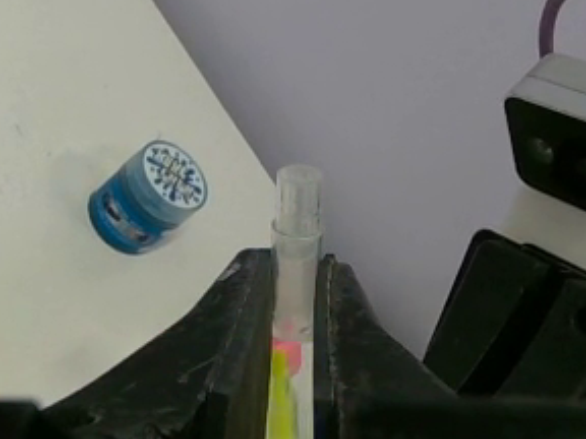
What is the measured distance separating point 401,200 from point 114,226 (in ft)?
1.080

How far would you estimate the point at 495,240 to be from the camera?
0.799 ft

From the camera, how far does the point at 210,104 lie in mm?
834

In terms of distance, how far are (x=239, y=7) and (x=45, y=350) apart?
0.463 m

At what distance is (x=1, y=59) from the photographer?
647 millimetres

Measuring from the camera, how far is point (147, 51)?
0.802 m

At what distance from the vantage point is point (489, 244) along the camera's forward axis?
24.4 centimetres

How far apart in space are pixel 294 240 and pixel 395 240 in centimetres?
71.2

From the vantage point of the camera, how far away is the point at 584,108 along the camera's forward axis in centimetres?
22.4

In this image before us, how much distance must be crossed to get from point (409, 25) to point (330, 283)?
0.692 metres

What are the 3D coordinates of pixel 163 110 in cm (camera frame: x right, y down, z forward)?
(-12.3, -10.5, 77.0)

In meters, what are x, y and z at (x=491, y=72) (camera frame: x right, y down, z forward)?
(0.190, -0.141, 0.753)

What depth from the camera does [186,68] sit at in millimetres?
836

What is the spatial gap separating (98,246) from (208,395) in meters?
0.554

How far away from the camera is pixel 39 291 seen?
556 mm

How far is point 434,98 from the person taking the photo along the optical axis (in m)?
0.785

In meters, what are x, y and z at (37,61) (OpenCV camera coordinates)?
(-0.214, -0.133, 0.675)

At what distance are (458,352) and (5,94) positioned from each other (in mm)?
499
